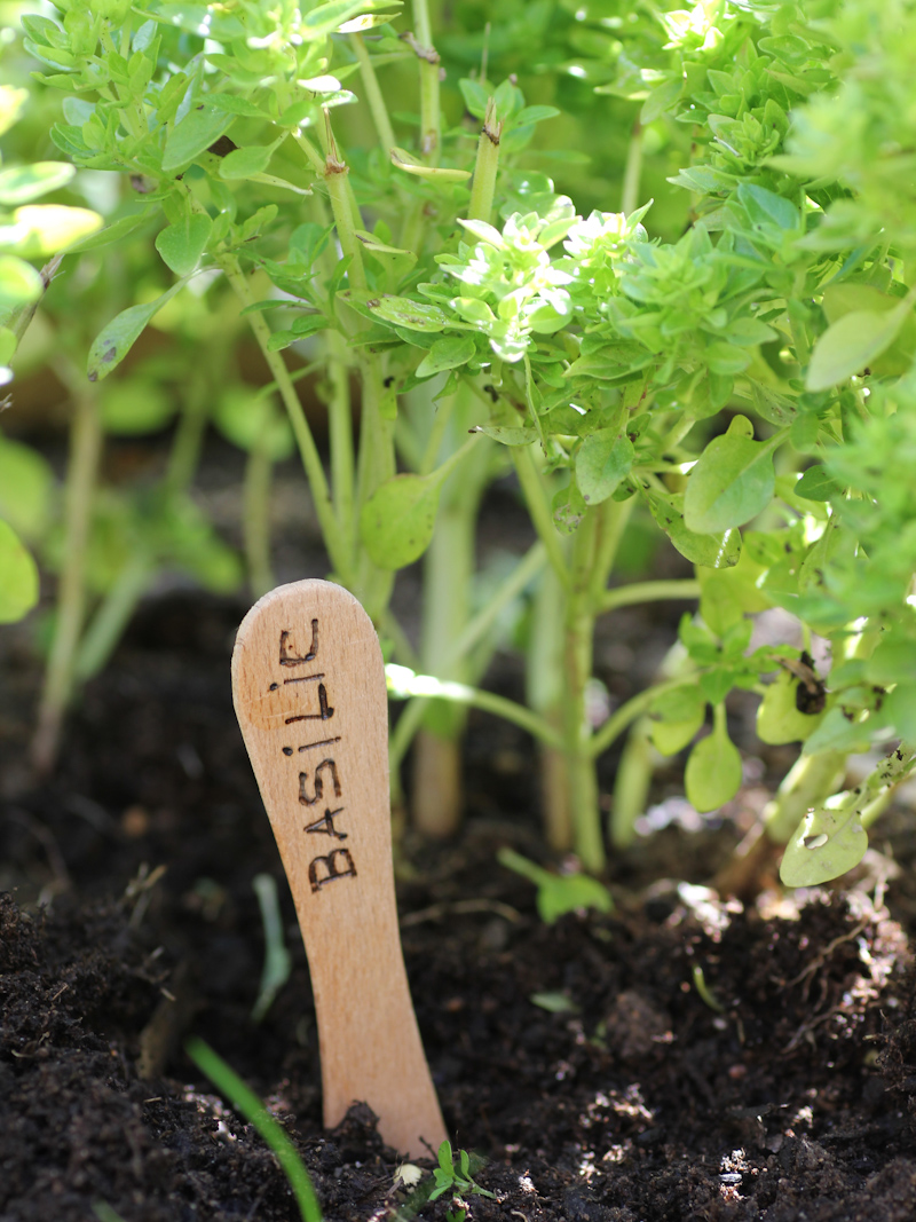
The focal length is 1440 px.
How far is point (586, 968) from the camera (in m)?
0.22
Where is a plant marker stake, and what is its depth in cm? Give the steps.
Position in the image: (334, 844)
Edge pixels: (291, 585), (399, 1148)
Size in the image = √((399 - 291)² + (1148 - 585)²) = 573 px
Physical size ≈ 7.4 cm
Distance from the camera = focal length · physical size / size in the image = 1440 · 7.4 / 573 = 18.6 cm
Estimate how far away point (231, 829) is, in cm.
27.1
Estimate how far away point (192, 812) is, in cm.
27.9
